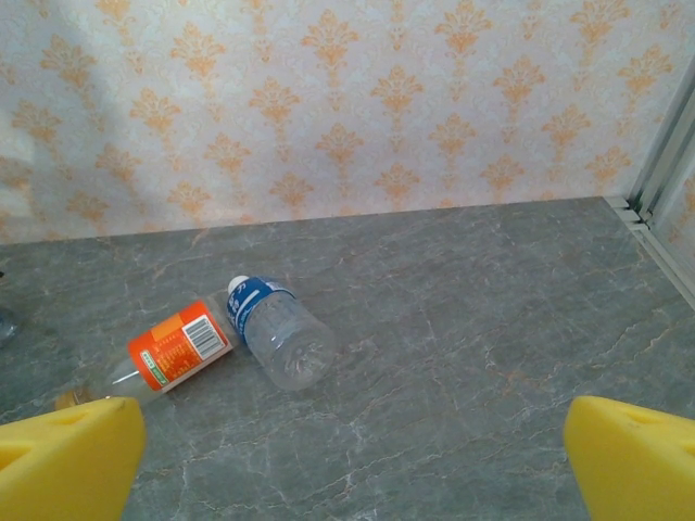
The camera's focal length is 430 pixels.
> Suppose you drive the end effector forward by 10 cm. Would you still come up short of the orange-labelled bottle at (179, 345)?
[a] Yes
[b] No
[a]
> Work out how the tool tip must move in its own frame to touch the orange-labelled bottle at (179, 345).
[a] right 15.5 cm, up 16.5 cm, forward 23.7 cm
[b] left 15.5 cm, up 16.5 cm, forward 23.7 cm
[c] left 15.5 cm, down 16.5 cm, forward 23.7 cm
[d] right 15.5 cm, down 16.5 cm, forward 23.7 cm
[c]
